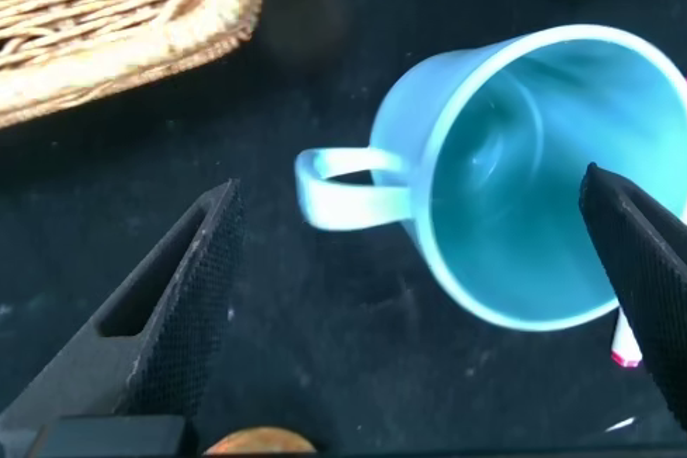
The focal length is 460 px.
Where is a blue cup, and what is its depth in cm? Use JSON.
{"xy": [554, 177], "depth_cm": 16.0}
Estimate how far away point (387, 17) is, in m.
0.183
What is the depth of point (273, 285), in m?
0.200
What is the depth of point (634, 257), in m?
0.091
